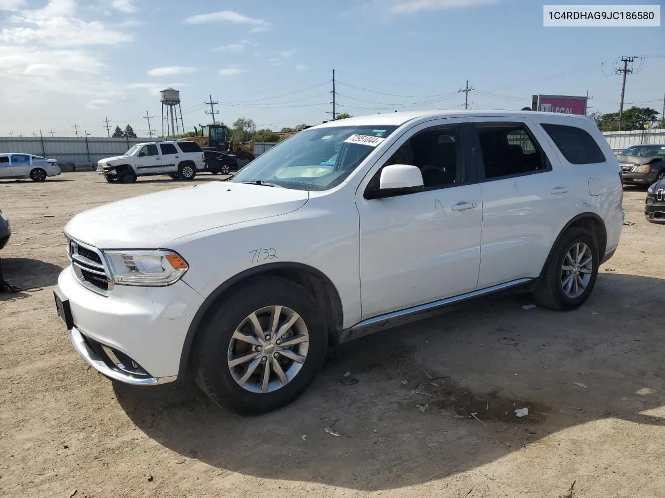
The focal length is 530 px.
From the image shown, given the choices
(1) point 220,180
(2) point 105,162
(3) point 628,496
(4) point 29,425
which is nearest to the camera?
(3) point 628,496

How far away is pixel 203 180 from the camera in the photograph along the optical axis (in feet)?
80.6

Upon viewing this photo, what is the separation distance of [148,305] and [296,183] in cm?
141

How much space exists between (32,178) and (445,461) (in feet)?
95.2

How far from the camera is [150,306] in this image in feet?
9.17

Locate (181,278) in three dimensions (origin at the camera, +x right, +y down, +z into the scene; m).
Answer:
(-0.81, 0.16, 2.81)

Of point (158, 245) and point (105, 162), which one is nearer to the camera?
point (158, 245)

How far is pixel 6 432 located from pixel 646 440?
3697mm

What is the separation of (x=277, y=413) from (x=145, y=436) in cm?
78

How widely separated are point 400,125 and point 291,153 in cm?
94

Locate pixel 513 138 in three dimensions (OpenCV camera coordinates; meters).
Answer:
(1.57, -0.96, 4.57)

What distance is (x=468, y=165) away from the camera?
415cm

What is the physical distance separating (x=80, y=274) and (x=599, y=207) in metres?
4.56

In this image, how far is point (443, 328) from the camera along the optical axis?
185 inches

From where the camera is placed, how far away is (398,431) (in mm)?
3074

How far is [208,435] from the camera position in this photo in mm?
3090

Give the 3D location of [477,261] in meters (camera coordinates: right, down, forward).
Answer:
(1.14, 0.10, 4.13)

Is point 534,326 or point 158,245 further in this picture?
point 534,326

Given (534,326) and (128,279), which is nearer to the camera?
(128,279)

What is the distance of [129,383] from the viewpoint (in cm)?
289

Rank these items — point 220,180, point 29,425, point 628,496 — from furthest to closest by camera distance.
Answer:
point 220,180, point 29,425, point 628,496

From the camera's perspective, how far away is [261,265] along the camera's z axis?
120 inches

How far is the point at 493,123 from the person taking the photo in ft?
14.6
